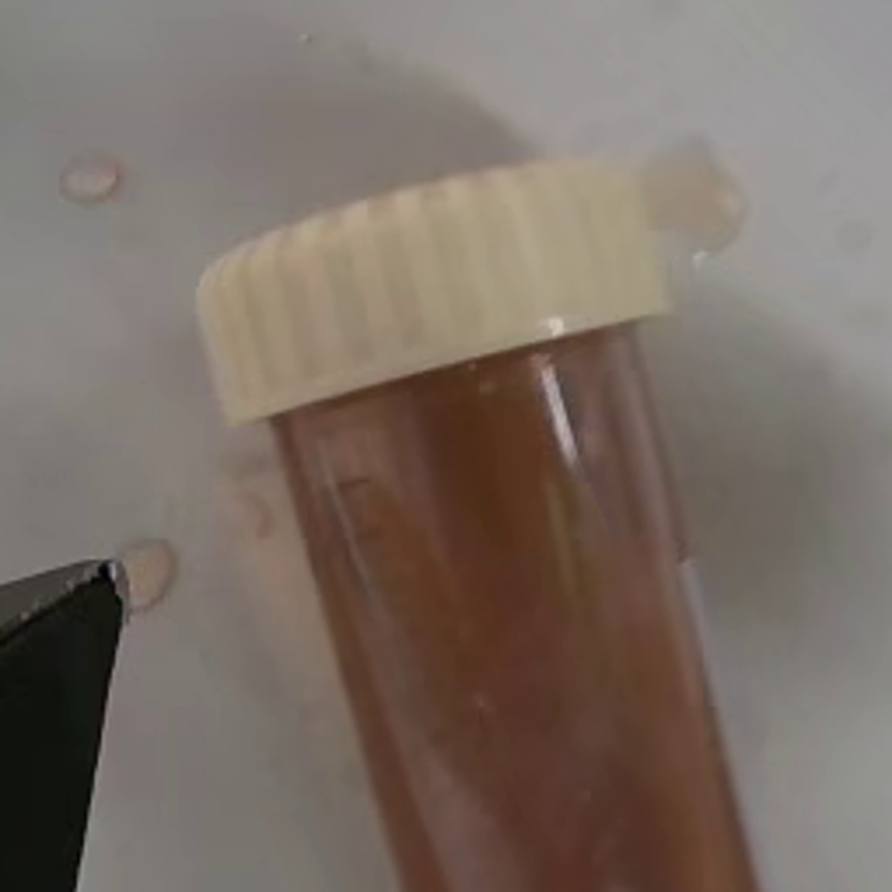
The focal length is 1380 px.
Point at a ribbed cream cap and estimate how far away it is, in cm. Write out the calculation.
Location: (397, 285)
Opposite edges: (204, 338), (650, 220)
Apparent size = √((650 - 204)² + (338 - 220)²) = 461 px
Real size ≈ 3.5 cm
Depth = focal length × real size / apparent size = 1380 × 3.5 / 461 = 10.5 cm
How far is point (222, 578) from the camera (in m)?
0.119
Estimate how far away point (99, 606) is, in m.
0.097
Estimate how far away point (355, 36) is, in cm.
12.0
